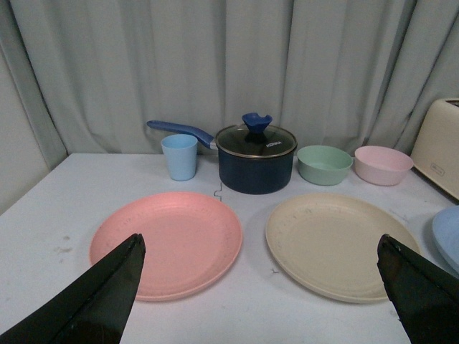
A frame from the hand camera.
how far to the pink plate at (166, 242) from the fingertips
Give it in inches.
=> ~15.1 inches
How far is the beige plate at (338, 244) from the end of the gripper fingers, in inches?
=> ~15.5 inches
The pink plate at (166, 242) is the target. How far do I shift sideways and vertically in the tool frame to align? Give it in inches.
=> left: 4.3 inches and down: 9.9 inches
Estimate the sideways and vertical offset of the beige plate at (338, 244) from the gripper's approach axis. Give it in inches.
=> right: 6.5 inches and down: 9.8 inches
